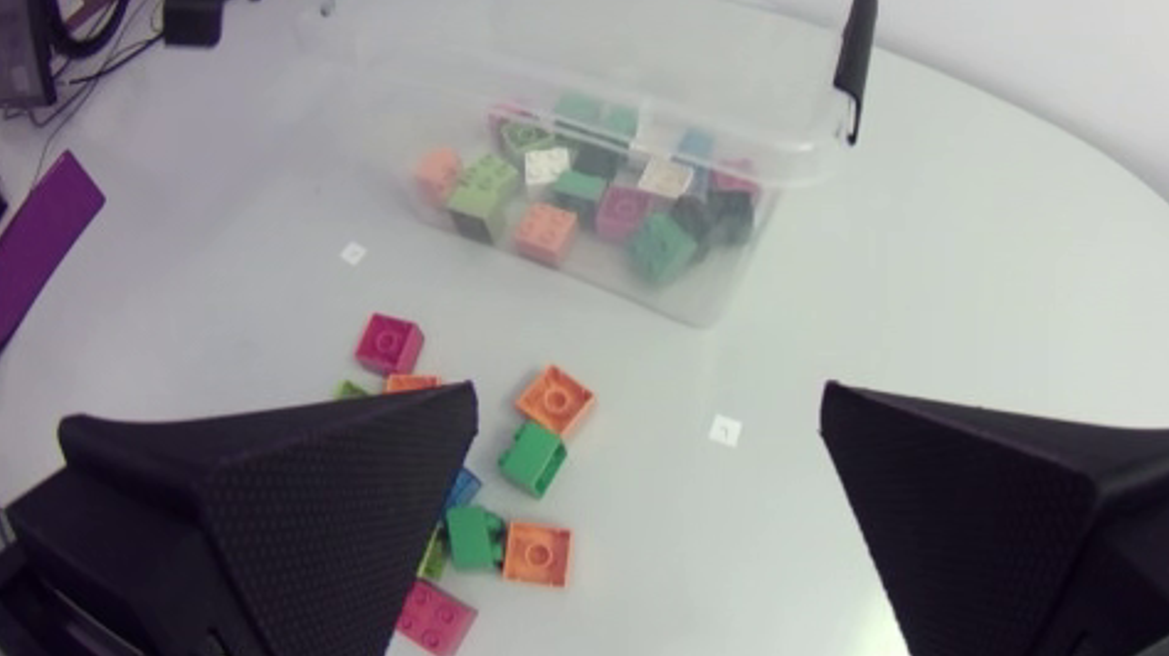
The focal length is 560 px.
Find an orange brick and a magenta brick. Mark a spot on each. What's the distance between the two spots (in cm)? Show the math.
Orange brick: at (556, 403), depth: about 29.6 cm
Magenta brick: at (390, 341), depth: about 30.8 cm
Offset across the image: about 10.8 cm
Depth offset = 30.8 - 29.6 = 1.2 cm
Total distance = sqrt(offset across the image^2 + depth offset^2) = sqrt(10.8^2 + 1.2^2) = 10.9 cm
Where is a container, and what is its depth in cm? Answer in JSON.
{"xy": [605, 92], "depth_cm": 19.7}
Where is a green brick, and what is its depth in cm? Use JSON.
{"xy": [533, 457], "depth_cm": 25.9}
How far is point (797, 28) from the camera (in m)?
0.320
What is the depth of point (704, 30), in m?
0.347
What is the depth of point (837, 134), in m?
0.194
